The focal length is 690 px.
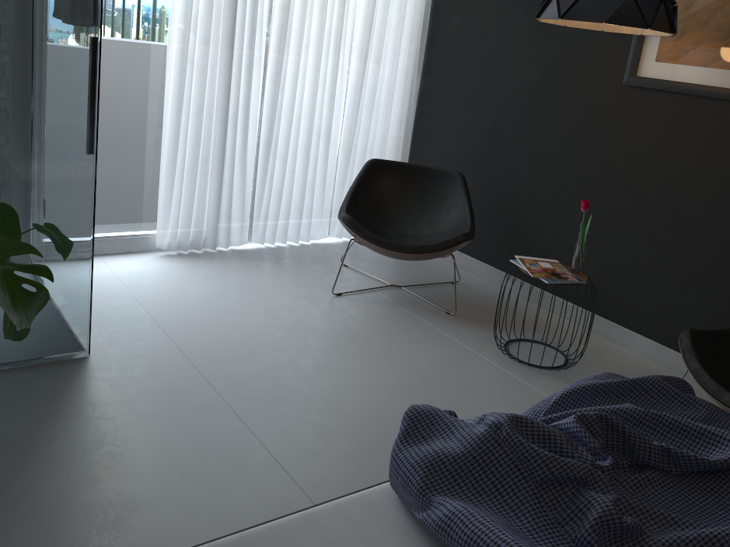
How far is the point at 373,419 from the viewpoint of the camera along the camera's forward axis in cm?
267

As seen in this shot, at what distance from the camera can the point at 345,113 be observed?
4.54 metres

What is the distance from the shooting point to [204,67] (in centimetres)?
380

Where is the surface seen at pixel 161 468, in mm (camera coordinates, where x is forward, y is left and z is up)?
(2223, 645, -616)

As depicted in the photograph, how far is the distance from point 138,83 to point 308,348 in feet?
6.02

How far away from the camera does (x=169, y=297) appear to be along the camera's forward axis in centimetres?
350

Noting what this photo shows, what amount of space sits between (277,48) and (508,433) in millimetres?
3210

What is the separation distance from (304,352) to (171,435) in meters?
0.85

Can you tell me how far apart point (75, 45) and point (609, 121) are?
104 inches

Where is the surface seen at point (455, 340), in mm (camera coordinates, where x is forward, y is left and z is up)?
(3480, -454, -333)

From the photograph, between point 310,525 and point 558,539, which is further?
point 310,525

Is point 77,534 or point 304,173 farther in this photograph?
point 304,173

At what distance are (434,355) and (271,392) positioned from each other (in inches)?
34.4

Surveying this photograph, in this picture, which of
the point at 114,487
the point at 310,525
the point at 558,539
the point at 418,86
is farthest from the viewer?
the point at 418,86

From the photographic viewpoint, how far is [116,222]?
157 inches

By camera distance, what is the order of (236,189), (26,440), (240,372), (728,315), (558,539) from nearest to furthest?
(558,539) < (26,440) < (240,372) < (728,315) < (236,189)

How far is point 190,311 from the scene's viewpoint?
133 inches

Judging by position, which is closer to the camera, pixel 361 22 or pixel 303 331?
pixel 303 331

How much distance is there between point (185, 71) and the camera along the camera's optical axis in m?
3.72

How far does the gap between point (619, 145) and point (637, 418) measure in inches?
89.8

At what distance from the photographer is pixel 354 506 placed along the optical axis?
1.50m

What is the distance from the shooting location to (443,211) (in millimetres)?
4128

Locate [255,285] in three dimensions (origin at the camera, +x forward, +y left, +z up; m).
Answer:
(3.82, 0.61, -0.06)
